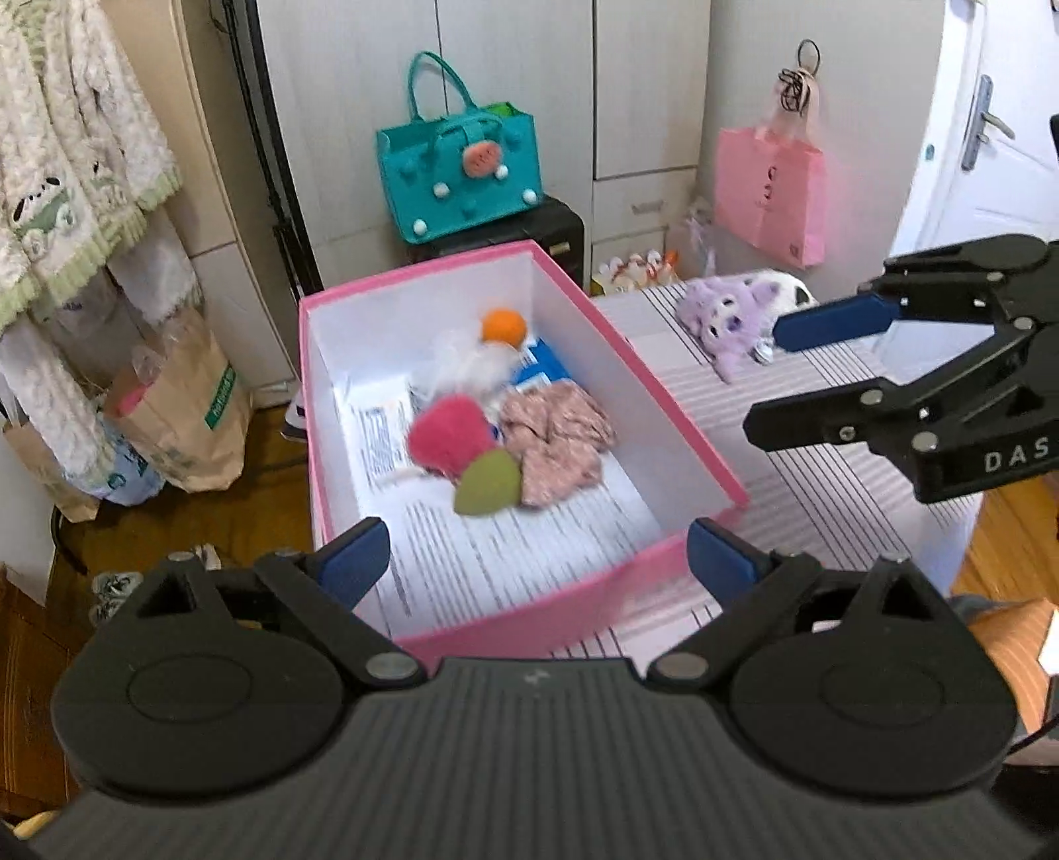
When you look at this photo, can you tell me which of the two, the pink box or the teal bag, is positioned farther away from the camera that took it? The teal bag.
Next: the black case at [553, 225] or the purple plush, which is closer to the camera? The purple plush.
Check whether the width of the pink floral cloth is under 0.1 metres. Yes.
